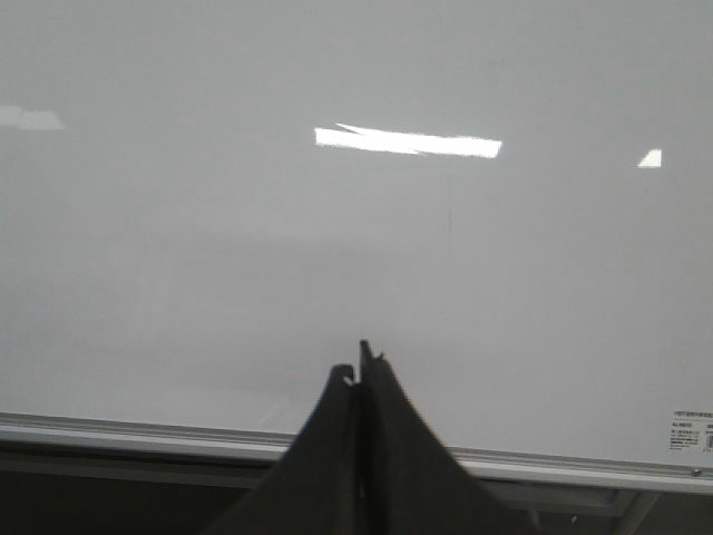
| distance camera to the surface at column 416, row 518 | 6 centimetres |
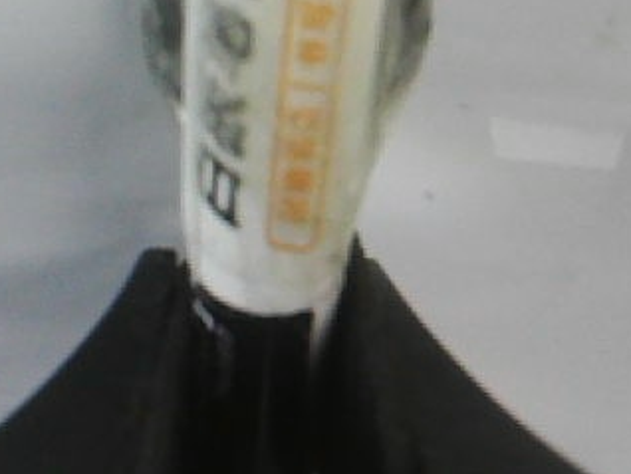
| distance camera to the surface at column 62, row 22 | 11 centimetres |
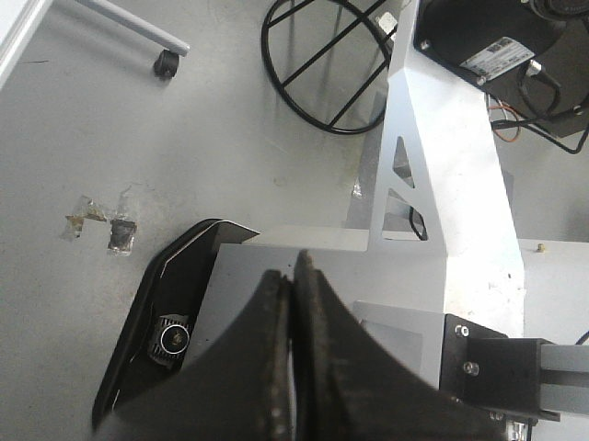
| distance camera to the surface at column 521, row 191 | 194 centimetres |
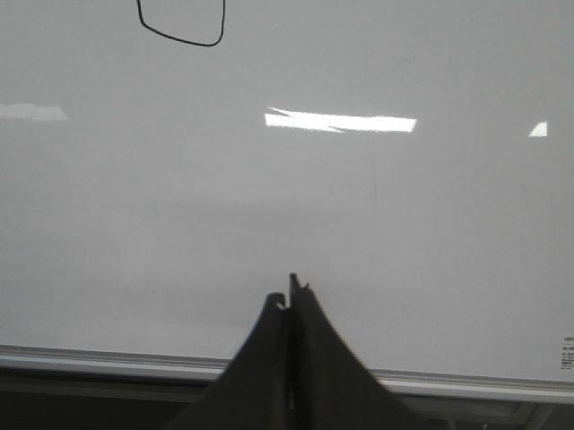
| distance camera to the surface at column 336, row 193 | 34 centimetres |
